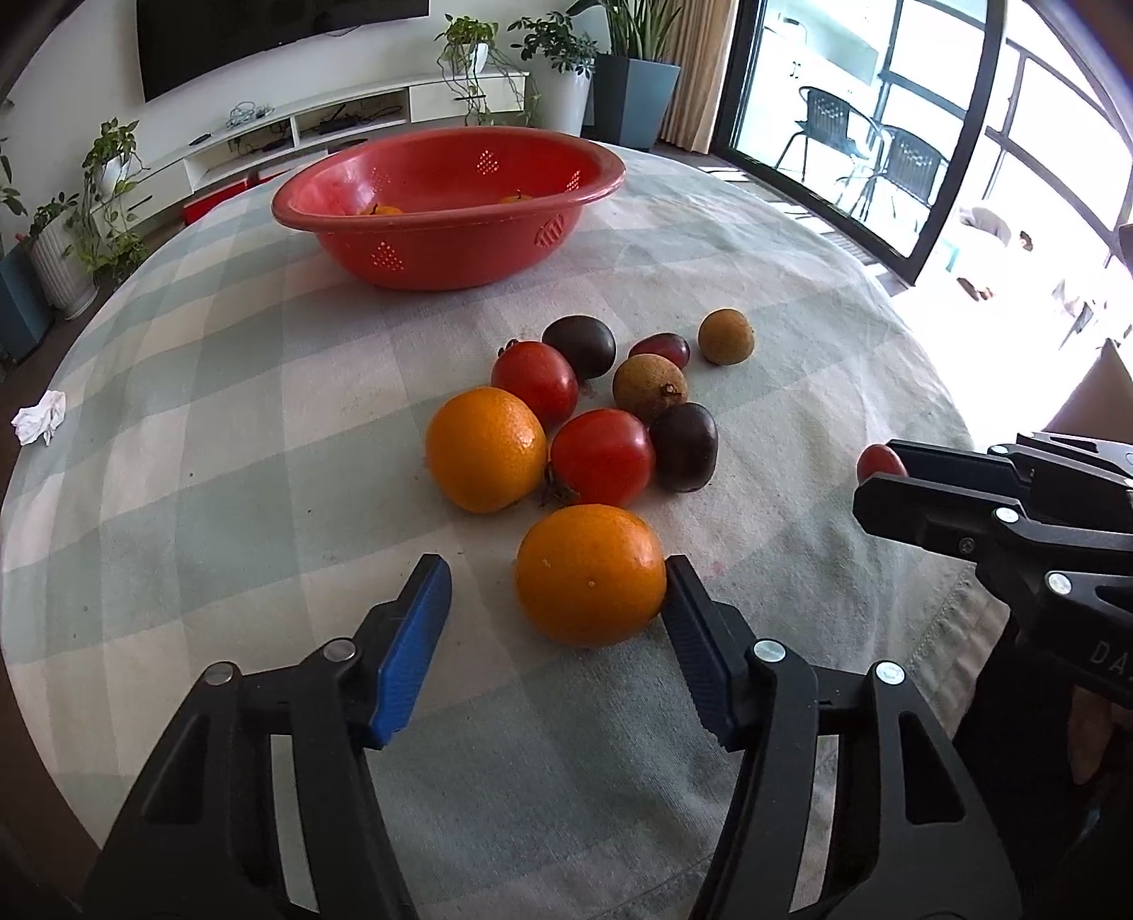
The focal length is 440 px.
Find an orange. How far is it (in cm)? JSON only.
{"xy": [592, 563], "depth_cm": 9.8}
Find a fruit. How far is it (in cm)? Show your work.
Position in the image: (486, 445)
Endpoints: (458, 394), (513, 502)
Span in the image = √((513 − 458)² + (502 − 394)²) = 121 px
Real span ≈ 3.6 cm
Depth = focal length × real span / span in the image = 440 × 3.6 / 121 = 13.1 cm
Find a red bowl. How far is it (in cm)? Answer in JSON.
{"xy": [454, 238], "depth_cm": 16.4}
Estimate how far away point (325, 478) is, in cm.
14.3
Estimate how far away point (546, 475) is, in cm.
13.9
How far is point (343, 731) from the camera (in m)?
0.053
